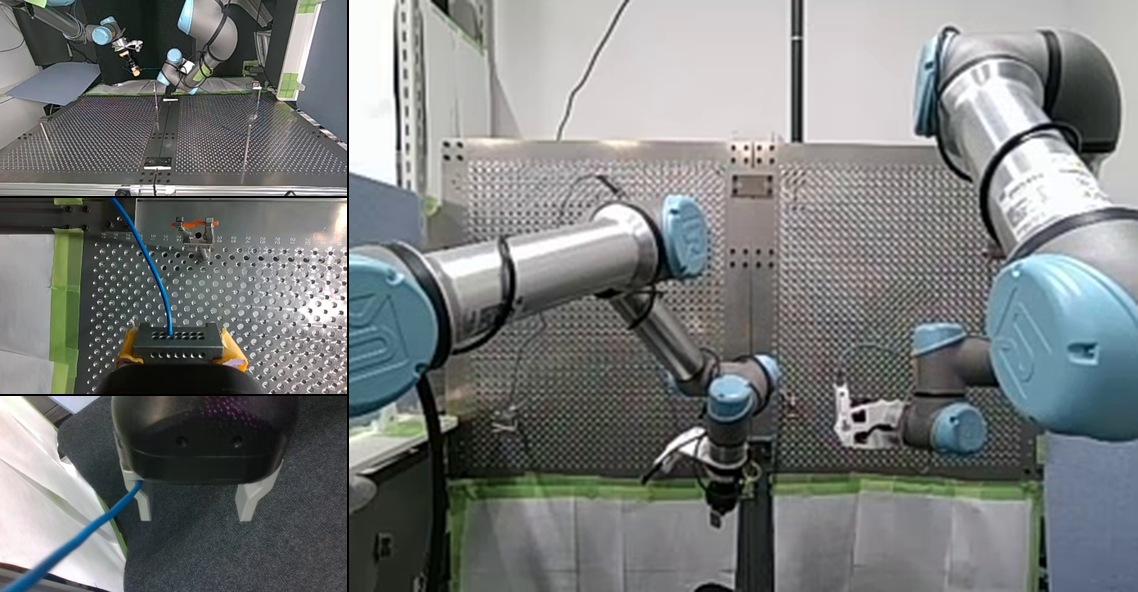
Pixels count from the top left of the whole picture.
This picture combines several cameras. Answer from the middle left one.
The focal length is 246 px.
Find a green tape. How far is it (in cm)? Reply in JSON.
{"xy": [65, 299], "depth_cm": 40.3}
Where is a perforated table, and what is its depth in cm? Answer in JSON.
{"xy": [310, 280], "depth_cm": 34.3}
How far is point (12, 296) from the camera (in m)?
0.42
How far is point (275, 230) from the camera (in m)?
0.35
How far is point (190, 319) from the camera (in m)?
0.37
